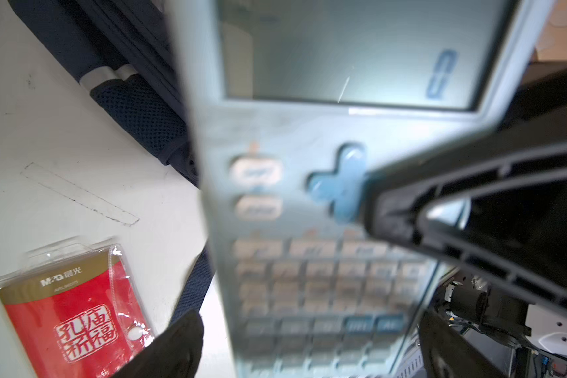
Q1. If this picture were rotated 180 degrees, would the red booklet at pixel (72, 306) end up to the left or right of the calculator at pixel (328, 91)?
A1. right

Q2. In a copy of this image mirrored left-to-right, is the red booklet at pixel (72, 306) to the left or right of the calculator at pixel (328, 91)?
A2. right

Q3. If this scene were split into depth-ordered layers for compositing, would the layer for the red booklet at pixel (72, 306) sit below the layer for the calculator at pixel (328, 91)?
A3. yes

